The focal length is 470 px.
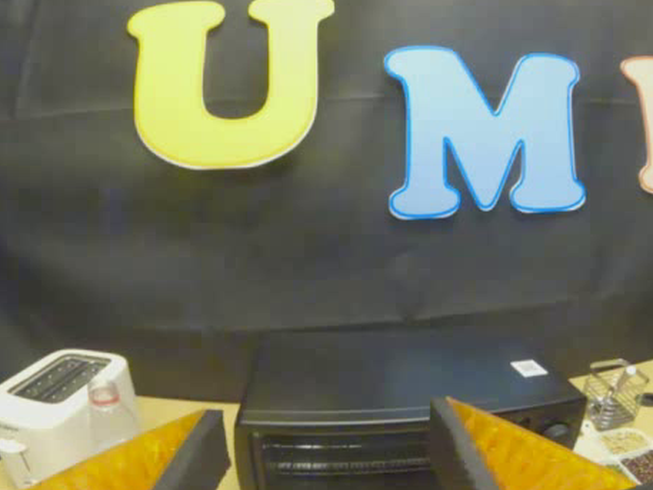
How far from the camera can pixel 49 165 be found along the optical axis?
65.8 centimetres

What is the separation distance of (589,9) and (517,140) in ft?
1.19

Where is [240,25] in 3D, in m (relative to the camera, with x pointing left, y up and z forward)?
(0.143, 0.414, 0.670)

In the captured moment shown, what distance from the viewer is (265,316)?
72.1 cm

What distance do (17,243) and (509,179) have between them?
855 mm

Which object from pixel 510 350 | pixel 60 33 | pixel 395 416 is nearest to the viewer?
pixel 395 416

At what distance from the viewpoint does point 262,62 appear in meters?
0.68

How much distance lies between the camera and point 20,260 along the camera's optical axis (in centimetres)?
67.5

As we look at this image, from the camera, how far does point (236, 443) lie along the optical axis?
386 mm

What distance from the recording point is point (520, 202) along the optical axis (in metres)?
0.71

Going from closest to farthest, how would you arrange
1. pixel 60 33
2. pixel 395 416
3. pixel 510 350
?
pixel 395 416, pixel 510 350, pixel 60 33

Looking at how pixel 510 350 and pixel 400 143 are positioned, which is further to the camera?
pixel 400 143

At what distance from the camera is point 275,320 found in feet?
2.37

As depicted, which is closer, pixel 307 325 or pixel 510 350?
pixel 510 350

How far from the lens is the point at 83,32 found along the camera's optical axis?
641mm

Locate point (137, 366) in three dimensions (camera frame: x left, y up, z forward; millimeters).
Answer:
(329, -249, 733)

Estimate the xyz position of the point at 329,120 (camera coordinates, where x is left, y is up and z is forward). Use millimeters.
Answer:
(-5, 217, 681)

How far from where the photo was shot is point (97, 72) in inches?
25.66

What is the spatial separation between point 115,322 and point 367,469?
0.49 m

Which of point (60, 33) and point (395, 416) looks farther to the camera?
point (60, 33)

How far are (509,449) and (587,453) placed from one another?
550mm

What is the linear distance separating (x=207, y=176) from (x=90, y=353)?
1.168 ft

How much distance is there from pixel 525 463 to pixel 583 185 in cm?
73.1
